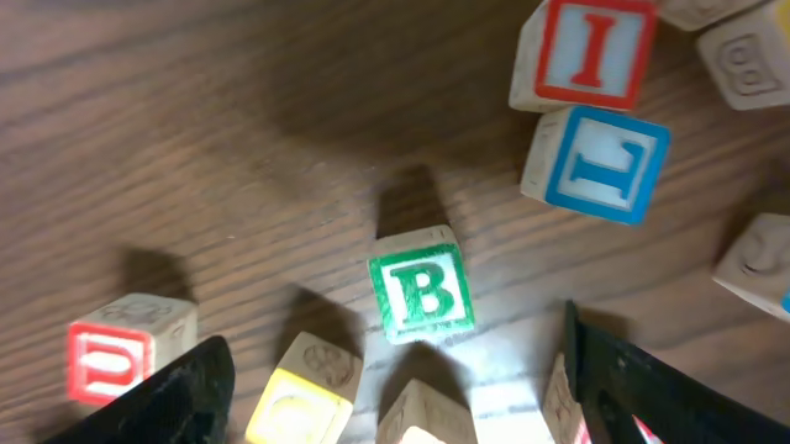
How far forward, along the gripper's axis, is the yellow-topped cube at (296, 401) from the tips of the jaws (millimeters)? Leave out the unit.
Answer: 27
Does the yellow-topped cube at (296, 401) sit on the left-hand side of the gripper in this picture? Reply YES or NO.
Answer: YES.
